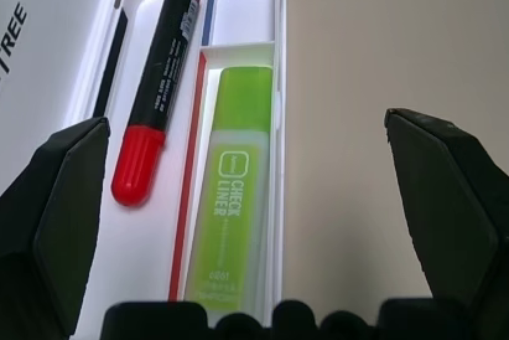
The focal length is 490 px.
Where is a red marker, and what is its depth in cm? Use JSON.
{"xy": [156, 93], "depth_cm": 21.8}
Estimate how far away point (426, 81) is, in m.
0.213
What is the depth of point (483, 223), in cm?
7.9
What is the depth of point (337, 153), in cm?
20.3
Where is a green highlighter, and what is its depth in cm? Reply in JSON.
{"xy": [234, 197], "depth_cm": 18.5}
